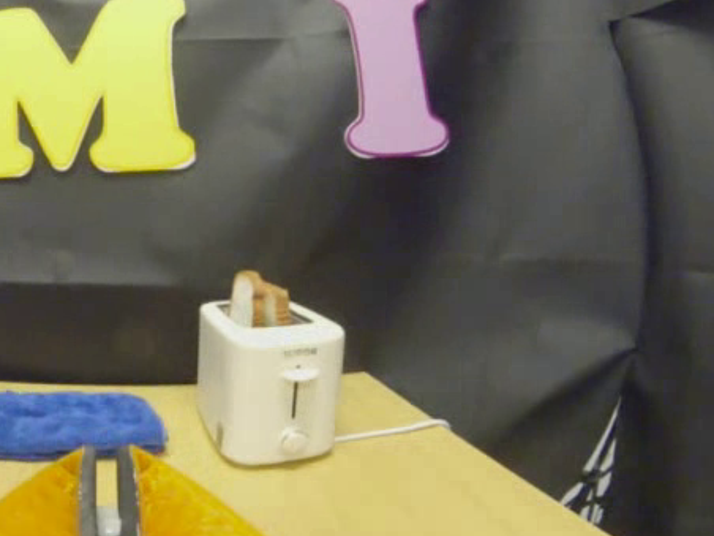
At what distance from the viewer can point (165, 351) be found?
27.15 inches

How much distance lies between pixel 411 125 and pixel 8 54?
0.636 meters

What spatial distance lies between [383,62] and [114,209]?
0.456 m

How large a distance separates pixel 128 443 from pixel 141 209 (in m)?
0.364

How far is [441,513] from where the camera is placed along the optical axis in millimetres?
427

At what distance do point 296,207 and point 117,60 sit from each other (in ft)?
1.204

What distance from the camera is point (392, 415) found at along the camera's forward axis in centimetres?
65.4

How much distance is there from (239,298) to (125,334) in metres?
0.206

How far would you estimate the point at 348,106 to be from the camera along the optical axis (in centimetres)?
68.7

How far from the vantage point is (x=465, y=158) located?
719 millimetres

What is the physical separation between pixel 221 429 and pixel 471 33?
70.2cm

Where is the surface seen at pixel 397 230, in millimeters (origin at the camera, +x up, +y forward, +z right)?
(58, 728, 59)

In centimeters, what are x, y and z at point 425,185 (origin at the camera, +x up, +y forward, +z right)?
(12.5, 71.8, 10.3)

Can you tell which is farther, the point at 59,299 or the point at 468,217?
the point at 468,217

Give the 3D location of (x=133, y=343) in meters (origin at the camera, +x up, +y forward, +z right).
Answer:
(-0.129, 0.674, -0.313)

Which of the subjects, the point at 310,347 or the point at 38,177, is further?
the point at 38,177

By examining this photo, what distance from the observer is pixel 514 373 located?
0.781m

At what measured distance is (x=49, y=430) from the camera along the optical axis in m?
0.477

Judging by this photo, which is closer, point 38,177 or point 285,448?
point 285,448

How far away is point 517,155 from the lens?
73.0 centimetres

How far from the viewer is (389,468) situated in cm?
51.6
